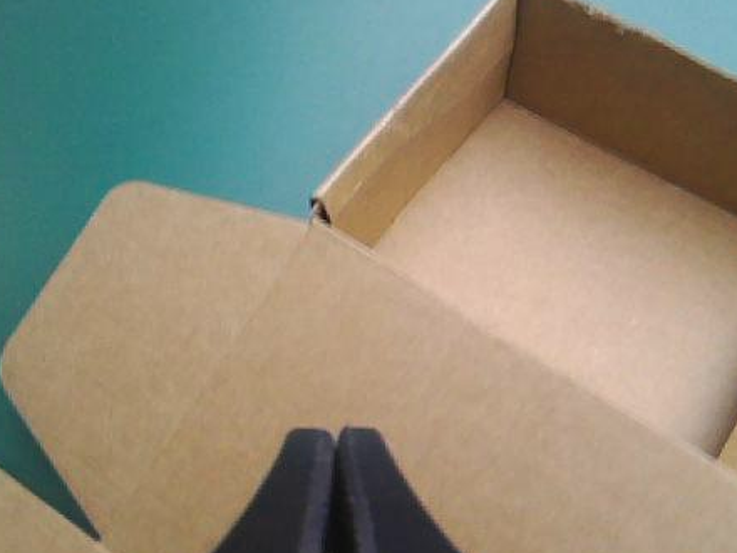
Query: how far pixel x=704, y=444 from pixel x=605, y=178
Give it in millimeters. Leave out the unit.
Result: 157
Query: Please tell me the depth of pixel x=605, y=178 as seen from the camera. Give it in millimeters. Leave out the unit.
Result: 488
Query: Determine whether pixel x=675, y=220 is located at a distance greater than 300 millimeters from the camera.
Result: yes
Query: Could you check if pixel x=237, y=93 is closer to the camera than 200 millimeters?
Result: no
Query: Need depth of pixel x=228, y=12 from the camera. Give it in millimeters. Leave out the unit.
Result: 551
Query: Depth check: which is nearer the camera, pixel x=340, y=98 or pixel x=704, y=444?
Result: pixel x=704, y=444
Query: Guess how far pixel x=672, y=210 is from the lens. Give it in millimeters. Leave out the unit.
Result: 480
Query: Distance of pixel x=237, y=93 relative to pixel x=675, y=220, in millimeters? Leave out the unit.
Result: 274
